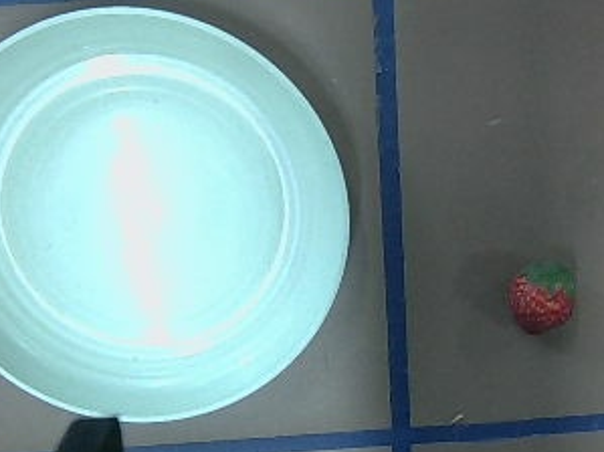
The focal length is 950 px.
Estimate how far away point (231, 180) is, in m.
0.448
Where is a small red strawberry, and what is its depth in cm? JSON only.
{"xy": [540, 293], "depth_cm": 44.9}
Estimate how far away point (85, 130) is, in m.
0.439
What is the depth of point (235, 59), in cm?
42.0
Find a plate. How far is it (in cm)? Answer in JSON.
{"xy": [132, 208], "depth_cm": 45.0}
